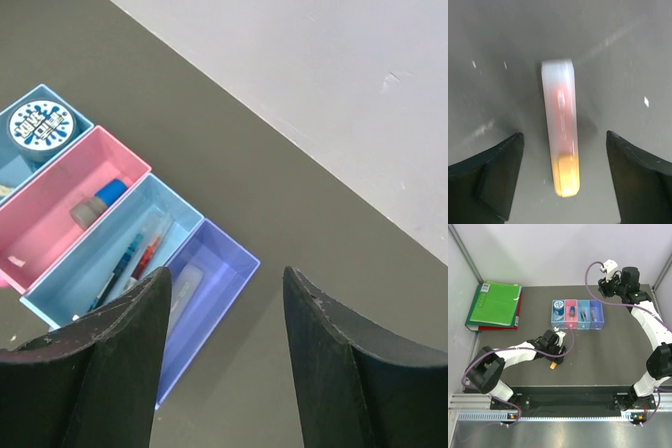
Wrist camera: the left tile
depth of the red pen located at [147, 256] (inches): 16
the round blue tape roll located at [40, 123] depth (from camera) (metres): 0.36
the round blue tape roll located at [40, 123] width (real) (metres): 0.06
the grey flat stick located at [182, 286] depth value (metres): 0.41
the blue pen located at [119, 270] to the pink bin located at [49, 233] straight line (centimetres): 9
